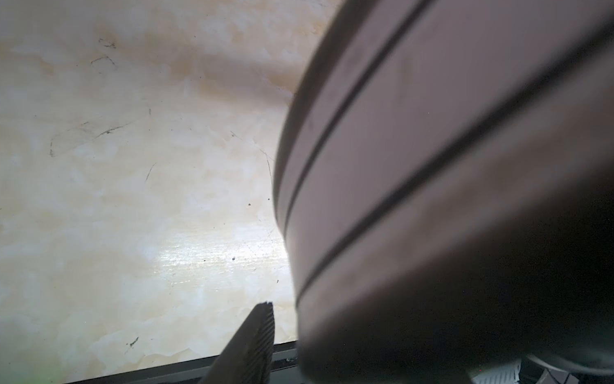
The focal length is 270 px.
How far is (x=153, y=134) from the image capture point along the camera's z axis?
0.23 m

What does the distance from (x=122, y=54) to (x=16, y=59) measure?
0.06 m

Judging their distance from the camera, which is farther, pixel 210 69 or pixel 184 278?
pixel 184 278

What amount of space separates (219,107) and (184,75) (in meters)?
0.03

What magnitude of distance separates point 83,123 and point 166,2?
0.10 meters

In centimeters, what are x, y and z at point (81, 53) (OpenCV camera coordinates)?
(-15.9, -9.3, 20.2)

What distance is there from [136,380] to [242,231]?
13.9cm

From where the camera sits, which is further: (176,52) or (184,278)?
(184,278)

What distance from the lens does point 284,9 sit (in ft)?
0.76

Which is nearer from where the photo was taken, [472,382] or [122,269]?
[472,382]

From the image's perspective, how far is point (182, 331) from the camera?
26.3cm

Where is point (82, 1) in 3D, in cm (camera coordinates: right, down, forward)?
(-15.6, -12.5, 19.5)

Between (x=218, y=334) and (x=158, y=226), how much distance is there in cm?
10.9

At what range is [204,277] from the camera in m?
0.26

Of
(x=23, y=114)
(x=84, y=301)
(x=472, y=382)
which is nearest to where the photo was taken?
(x=472, y=382)

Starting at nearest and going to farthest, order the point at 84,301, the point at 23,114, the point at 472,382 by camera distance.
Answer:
1. the point at 472,382
2. the point at 23,114
3. the point at 84,301

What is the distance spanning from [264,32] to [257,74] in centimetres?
3.4

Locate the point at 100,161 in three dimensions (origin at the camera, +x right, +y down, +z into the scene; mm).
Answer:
(-153, -23, 219)

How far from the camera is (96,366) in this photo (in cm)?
24.8

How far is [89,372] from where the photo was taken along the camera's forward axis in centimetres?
24.7

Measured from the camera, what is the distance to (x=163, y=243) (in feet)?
0.80

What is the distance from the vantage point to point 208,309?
0.873 feet

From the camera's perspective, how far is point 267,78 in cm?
24.0
